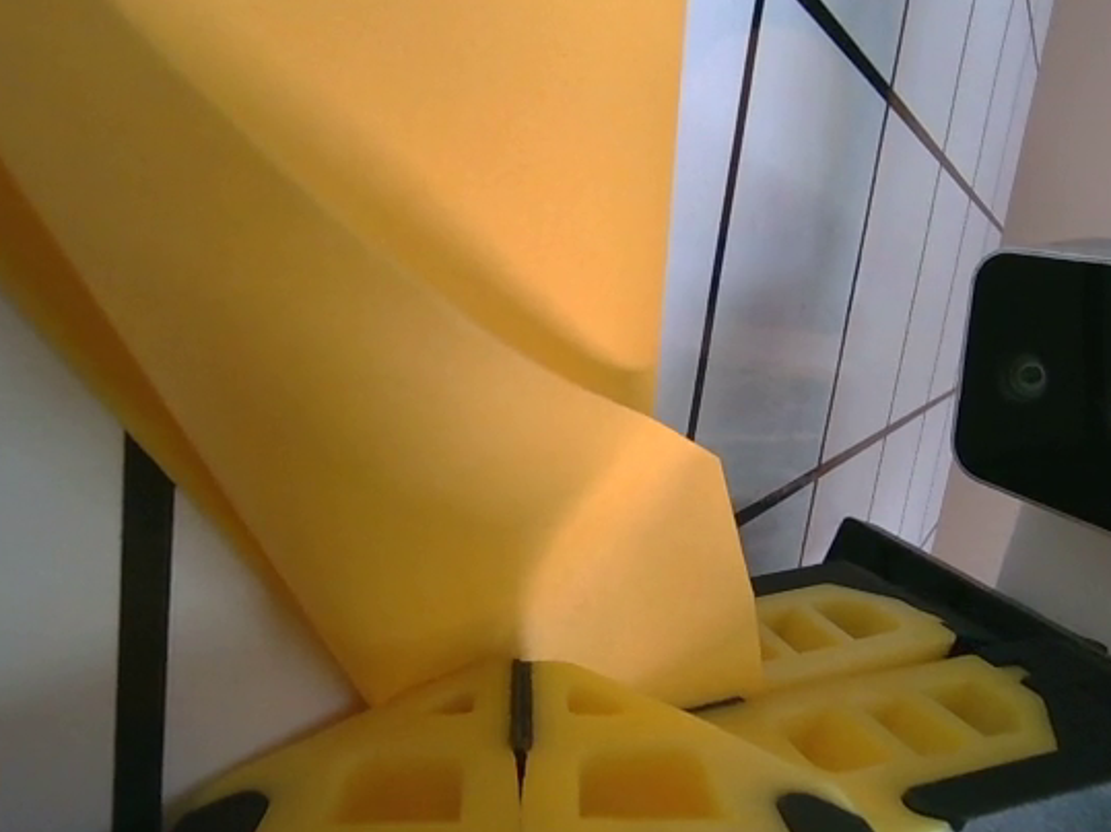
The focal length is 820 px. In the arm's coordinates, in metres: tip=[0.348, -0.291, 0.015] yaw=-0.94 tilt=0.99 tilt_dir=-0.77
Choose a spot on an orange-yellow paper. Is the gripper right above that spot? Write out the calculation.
Orange-yellow paper: at (322, 184)
Going straight down, the gripper lands at: (473, 679)
Offset right in the image ≈ -0.020 m
Offset up in the image ≈ 0.058 m
Image right, in the arm's axes = (cos(yaw), sin(yaw)) = (cos(-0.94), sin(-0.94)) = (0.590, -0.808)
Image up, in the arm's axes = (-sin(yaw), cos(yaw)) = (0.808, 0.590)
Move = offset right × image right + offset up × image up = -0.020 × (0.590, -0.808) + 0.058 × (0.808, 0.590) = (0.035, 0.050) m
Goal = tip + move = (0.348, -0.291) + (0.035, 0.050) = (0.383, -0.241) m
Length of the move = √(0.035² + 0.050²) = 0.061 m
Lined up (within 0.02 m)? 0.061 ≥ 0.02, so no
